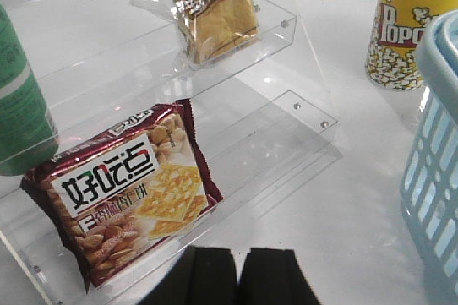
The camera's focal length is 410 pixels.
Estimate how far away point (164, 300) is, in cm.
8.7
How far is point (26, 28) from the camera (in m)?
0.667
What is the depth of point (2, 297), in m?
0.372
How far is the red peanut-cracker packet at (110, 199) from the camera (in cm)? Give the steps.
True size ≈ 13.5 cm
Opposite edges: (58, 231), (197, 146)
Size in the image = √((197 - 58)² + (231 - 146)²) = 163 px
Distance = focal length × true size / size in the image = 410 × 13.5 / 163 = 34.0 cm
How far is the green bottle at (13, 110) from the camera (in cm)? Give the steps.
True size ≈ 10.4 cm
Opposite edges: (13, 29), (13, 174)
Size in the image = 174 - 29 = 145 px
Distance = focal length × true size / size in the image = 410 × 10.4 / 145 = 29.4 cm
